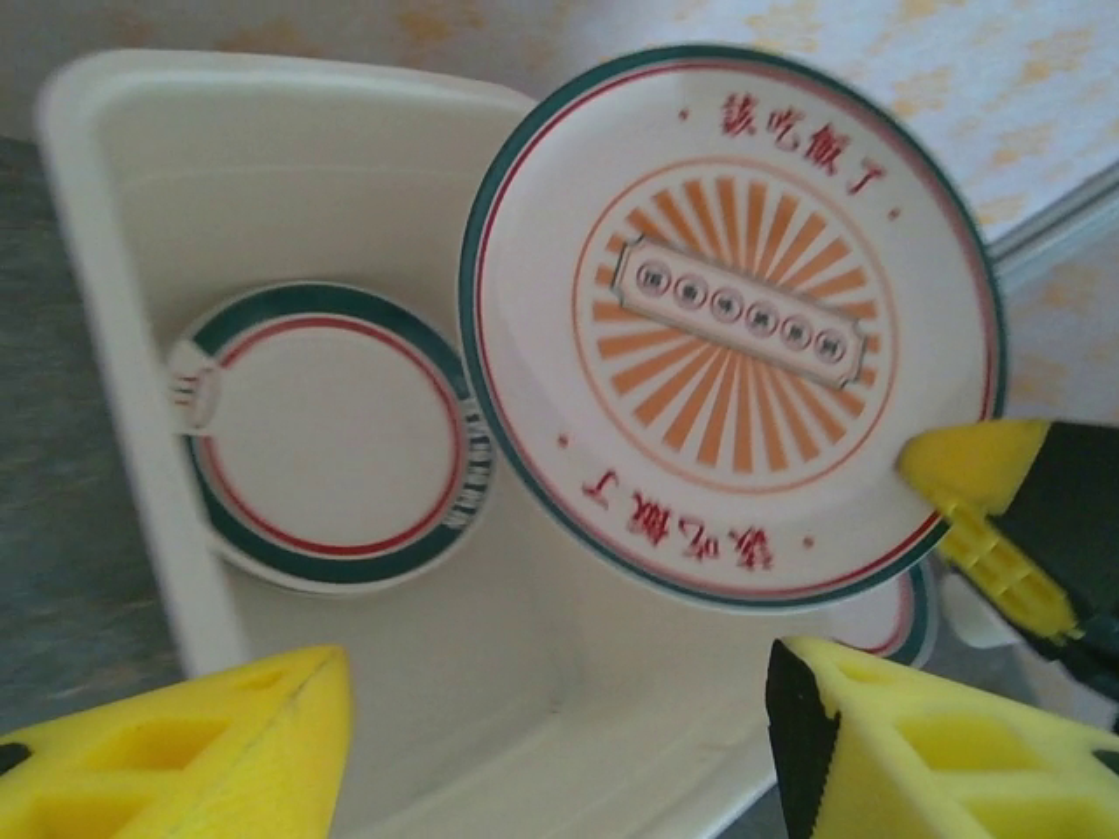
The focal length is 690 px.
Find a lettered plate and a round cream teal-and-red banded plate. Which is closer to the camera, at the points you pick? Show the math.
Lettered plate: pixel (336, 441), depth ≈ 38.2 cm
Round cream teal-and-red banded plate: pixel (728, 292), depth ≈ 21.8 cm
Compare the depths: 21.8 < 38.2
Closer: round cream teal-and-red banded plate
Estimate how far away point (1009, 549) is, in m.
0.189
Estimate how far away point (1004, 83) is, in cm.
50.9
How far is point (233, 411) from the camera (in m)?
0.356
